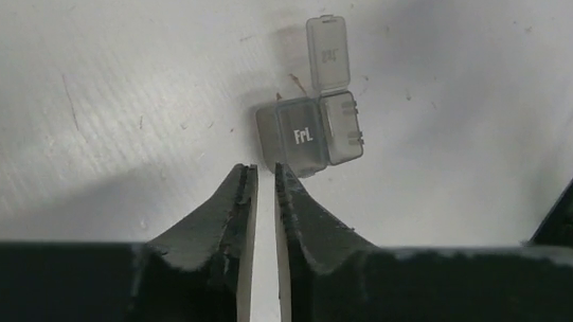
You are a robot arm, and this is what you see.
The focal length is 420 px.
Q: What would the lid at (325, 31) measure tip to tip?
A: 1.6 inches
